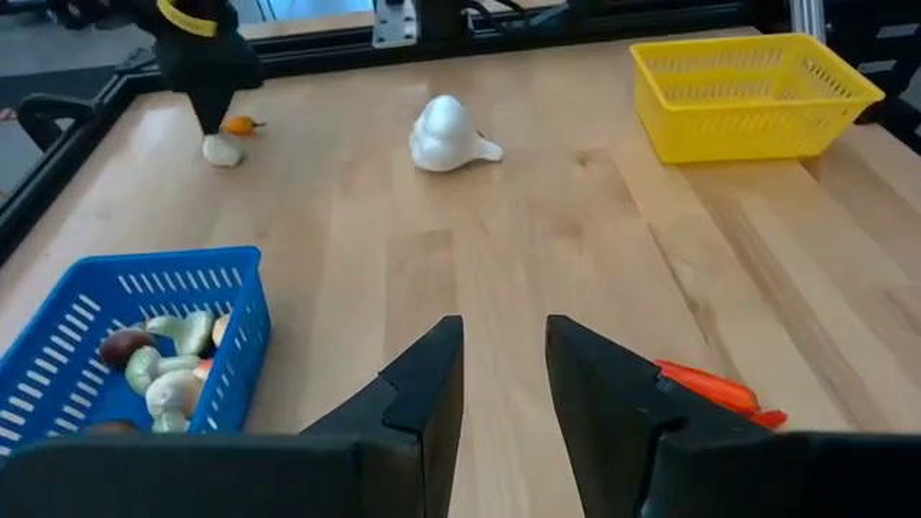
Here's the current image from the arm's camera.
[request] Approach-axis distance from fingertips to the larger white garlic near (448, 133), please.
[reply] 275 mm in the pointing direction.
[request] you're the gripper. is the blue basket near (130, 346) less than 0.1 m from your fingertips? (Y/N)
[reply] N
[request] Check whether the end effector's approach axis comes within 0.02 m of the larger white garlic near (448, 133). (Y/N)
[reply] N
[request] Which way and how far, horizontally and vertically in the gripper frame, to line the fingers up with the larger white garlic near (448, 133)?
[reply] Go 24 mm to the left and 27 mm up.
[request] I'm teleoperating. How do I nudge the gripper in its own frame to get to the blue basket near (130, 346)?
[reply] The hand-frame displacement from the fingertips to the blue basket near (130, 346) is 202 mm to the left, 80 mm down and 136 mm forward.
